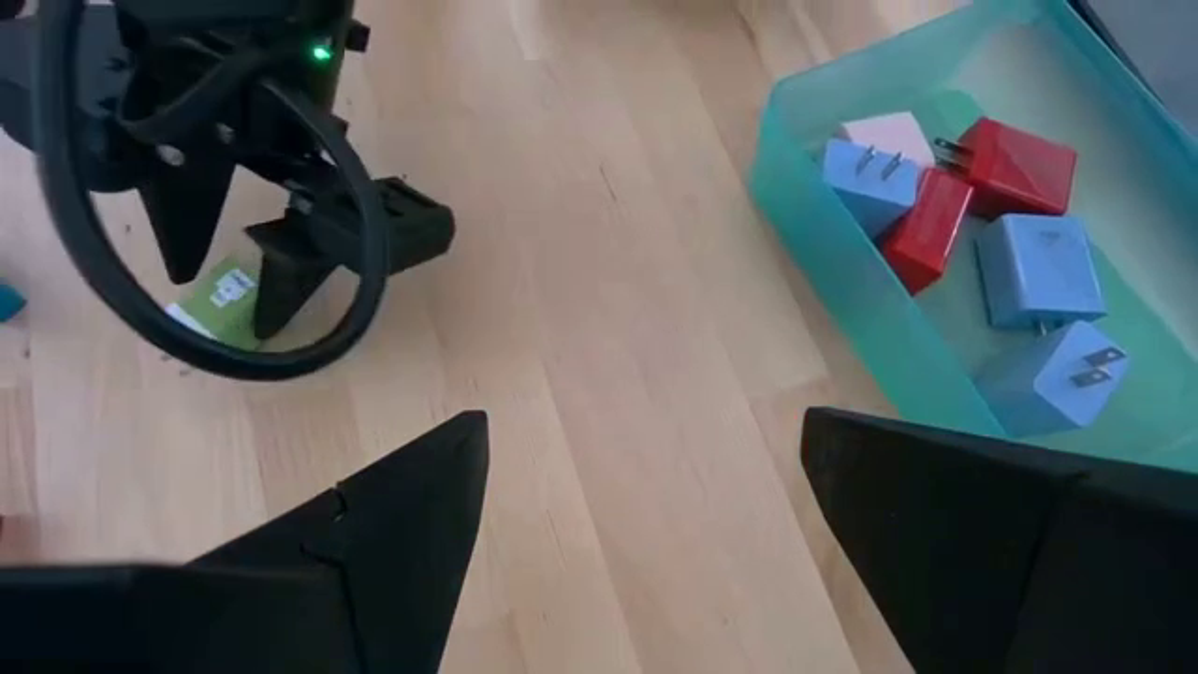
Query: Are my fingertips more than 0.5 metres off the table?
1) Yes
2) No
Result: 2
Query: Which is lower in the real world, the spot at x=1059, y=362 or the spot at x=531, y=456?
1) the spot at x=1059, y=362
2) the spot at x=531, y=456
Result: 2
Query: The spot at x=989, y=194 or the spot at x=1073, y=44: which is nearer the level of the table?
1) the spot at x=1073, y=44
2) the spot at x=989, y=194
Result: 2
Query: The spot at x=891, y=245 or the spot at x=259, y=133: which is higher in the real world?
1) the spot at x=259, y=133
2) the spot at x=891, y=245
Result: 1
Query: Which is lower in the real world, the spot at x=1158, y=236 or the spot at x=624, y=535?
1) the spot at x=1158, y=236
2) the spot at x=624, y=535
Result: 2
